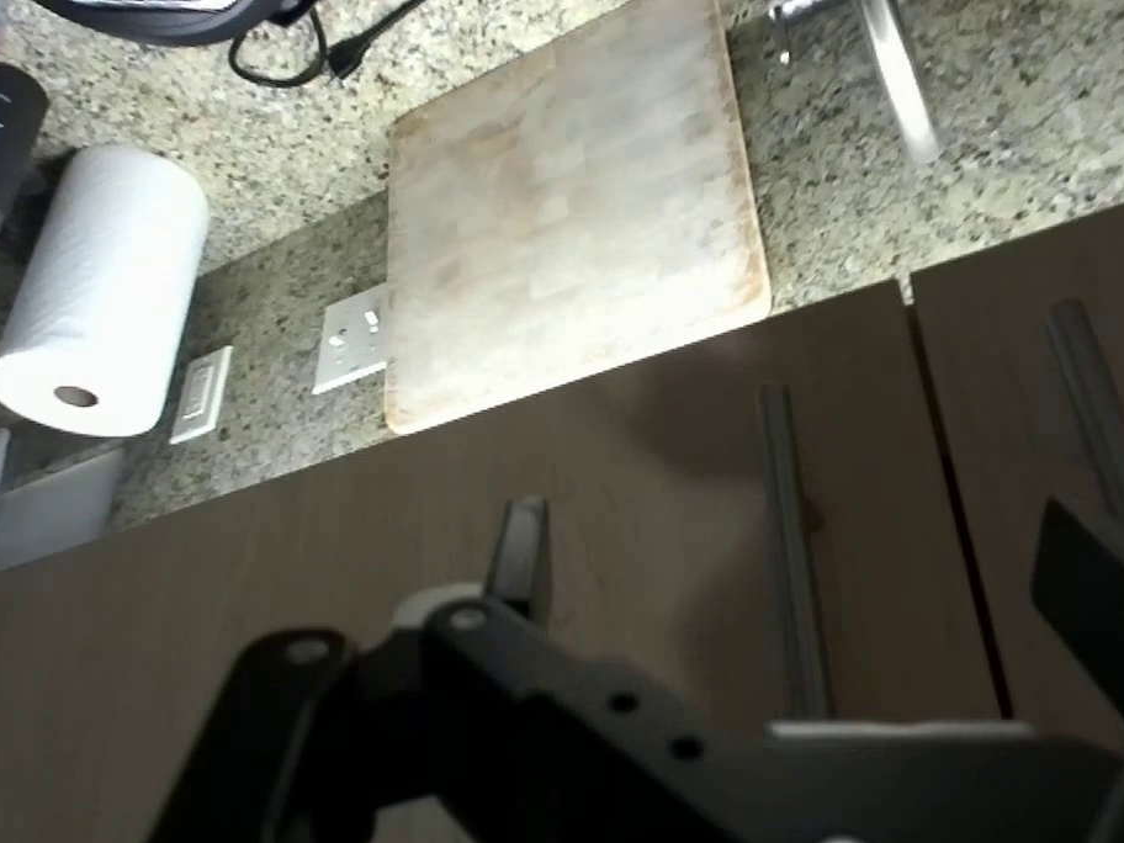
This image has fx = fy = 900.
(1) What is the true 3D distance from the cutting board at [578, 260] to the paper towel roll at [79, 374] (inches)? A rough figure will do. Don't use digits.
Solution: twenty-one inches
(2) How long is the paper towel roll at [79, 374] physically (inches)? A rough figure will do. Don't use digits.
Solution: thirteen inches
